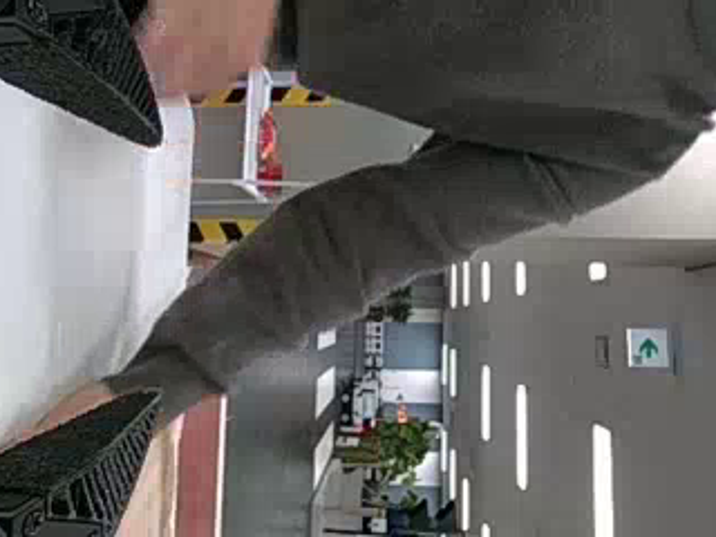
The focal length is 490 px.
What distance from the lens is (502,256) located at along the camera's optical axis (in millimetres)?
2554

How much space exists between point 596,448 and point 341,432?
6201 mm

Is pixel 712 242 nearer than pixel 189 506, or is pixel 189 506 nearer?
pixel 712 242

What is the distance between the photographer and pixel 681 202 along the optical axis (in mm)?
2009

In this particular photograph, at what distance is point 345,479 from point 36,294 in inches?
369.89

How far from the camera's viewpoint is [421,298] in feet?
36.14

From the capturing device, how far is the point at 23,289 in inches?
11.97

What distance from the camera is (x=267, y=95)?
80.86 inches

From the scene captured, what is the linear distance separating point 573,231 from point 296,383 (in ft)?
12.92

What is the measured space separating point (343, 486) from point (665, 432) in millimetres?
6725

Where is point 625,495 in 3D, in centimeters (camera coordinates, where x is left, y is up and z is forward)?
(-191.5, -162.9, 346.1)

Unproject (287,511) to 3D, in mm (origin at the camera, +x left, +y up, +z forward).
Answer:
(716, -2470, 4904)

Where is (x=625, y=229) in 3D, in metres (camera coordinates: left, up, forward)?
(-1.111, 0.163, 2.011)

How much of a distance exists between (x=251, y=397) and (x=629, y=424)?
9.022 feet

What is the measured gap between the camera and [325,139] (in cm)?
217.2

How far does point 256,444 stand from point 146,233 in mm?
3717

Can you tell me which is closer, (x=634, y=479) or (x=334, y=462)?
(x=634, y=479)

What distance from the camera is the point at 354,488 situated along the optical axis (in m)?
8.87

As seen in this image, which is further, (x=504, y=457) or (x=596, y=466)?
(x=504, y=457)

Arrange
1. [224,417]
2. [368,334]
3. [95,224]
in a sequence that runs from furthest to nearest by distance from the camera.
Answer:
1. [368,334]
2. [224,417]
3. [95,224]

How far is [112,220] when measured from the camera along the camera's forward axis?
0.40 m

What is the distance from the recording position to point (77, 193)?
0.35 meters

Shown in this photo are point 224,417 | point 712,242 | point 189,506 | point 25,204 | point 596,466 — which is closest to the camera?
point 25,204
